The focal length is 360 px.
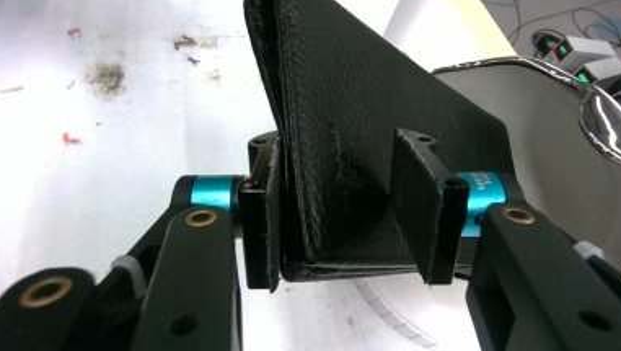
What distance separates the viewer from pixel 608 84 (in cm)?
125.7

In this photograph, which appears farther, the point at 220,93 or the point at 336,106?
the point at 220,93

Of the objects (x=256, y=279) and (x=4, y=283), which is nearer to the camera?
(x=256, y=279)

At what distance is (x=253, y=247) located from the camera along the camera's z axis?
84 mm

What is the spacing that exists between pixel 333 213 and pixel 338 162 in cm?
1.6

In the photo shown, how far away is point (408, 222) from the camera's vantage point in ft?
0.331

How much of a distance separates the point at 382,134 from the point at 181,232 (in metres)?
0.087

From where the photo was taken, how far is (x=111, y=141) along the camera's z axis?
228 mm

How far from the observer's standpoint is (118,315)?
6.1 centimetres

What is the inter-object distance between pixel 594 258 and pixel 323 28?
0.338 feet

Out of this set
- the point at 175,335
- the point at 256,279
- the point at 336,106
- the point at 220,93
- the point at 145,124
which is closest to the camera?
the point at 175,335

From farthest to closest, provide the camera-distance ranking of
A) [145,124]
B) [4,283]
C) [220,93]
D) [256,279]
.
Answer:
[220,93] > [145,124] > [4,283] > [256,279]

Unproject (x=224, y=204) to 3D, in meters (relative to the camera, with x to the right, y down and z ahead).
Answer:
(-0.021, 0.007, 0.085)

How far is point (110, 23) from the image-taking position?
275 millimetres

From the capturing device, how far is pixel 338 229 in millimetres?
99

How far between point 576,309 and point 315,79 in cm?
8.7

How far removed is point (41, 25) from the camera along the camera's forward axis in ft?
0.855

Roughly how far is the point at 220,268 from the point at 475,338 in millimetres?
193

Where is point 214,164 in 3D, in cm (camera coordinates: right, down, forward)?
(-6.4, -0.7, 23.5)

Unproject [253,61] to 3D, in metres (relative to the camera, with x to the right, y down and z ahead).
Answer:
(-0.046, -0.092, 0.287)

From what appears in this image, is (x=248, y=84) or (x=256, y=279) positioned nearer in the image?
(x=256, y=279)

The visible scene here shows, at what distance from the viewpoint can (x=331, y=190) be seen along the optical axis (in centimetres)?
10.2

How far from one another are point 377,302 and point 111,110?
212mm
